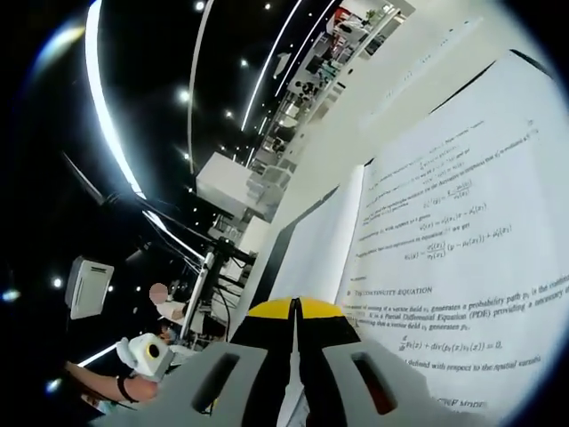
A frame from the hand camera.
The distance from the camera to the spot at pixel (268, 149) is 4.72m.
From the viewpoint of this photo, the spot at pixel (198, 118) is 3.21m away.
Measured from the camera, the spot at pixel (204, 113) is 3.25m away.
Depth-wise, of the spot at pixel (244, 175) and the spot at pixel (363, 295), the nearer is the spot at pixel (363, 295).
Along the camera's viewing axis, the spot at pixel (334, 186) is 0.27m out.
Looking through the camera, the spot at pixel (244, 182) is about 4.43m away.
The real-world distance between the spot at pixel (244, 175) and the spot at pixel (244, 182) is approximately 0.22m.
